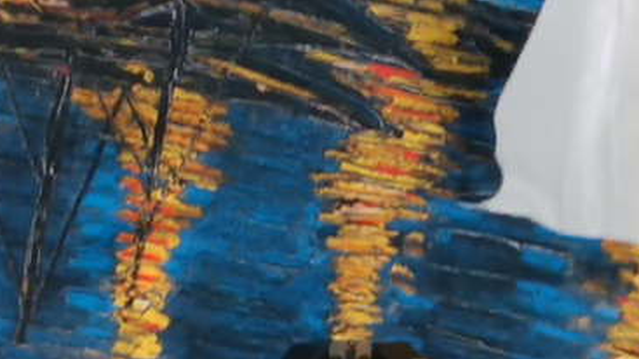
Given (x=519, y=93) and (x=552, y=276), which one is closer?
(x=519, y=93)

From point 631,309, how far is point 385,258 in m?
0.127

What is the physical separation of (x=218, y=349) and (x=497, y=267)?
0.150m

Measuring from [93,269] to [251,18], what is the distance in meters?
0.154

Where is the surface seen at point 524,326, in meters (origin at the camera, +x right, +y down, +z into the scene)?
(0.105, 0.076, 0.402)

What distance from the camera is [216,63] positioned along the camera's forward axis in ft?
1.309

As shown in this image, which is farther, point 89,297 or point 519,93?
point 89,297

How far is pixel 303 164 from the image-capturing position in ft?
1.320

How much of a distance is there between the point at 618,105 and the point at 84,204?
0.873 feet

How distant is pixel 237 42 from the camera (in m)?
0.398

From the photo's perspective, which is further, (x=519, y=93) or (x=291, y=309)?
(x=291, y=309)

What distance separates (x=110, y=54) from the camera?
1.330 feet

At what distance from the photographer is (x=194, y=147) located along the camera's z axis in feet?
1.334

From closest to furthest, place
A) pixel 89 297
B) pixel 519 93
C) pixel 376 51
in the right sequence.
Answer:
pixel 519 93
pixel 376 51
pixel 89 297

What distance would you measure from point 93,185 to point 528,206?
22.0 cm

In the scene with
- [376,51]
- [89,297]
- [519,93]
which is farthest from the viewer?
[89,297]

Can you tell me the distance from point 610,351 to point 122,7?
303 mm

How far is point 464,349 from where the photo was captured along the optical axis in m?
0.406

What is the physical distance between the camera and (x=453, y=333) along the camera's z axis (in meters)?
0.406

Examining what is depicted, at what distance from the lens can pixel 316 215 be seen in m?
0.403

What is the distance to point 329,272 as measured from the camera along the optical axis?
40.7 centimetres

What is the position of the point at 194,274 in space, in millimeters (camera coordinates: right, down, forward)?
(-65, 49, 413)

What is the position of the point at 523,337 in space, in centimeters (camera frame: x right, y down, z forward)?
(10.5, 8.1, 40.3)
